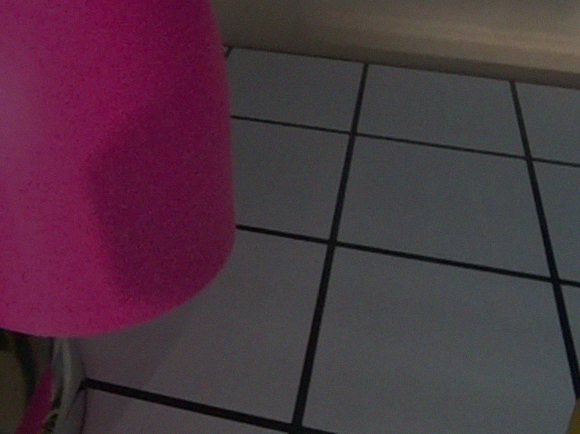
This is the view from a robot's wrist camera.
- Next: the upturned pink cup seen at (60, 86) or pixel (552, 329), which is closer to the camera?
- the upturned pink cup seen at (60, 86)
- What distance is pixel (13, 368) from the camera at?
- approx. 20.8 cm
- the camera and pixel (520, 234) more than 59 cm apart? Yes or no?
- no
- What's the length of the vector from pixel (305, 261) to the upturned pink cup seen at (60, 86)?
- approx. 18.4 cm
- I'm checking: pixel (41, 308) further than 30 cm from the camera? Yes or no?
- no
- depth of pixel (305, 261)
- approx. 28.7 cm
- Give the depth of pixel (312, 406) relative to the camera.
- approx. 22.7 cm
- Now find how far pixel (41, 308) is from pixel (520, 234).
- approx. 23.9 cm
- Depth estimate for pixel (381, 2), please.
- approx. 45.5 cm
